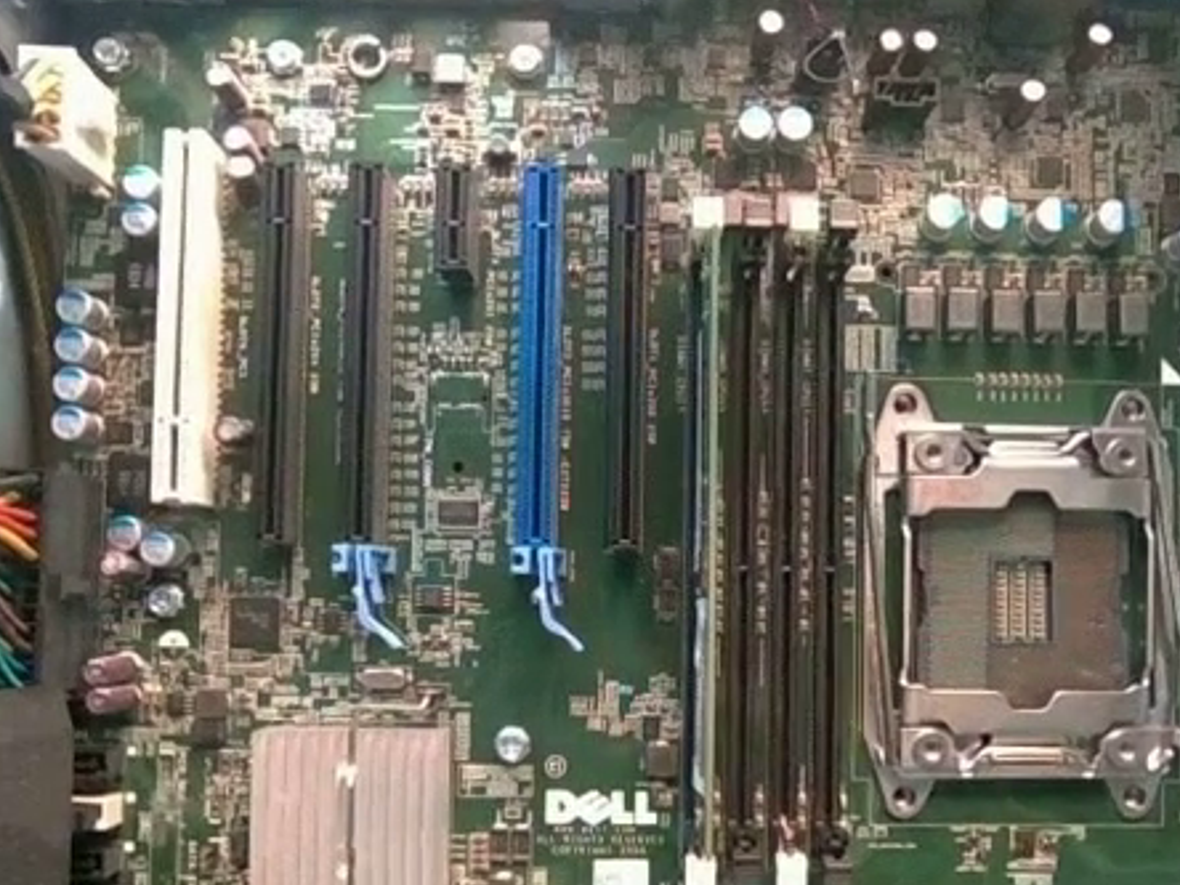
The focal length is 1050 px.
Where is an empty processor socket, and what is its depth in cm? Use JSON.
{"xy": [1027, 591], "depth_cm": 25.1}
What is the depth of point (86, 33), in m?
0.252
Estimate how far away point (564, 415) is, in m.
0.252
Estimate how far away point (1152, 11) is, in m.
0.259
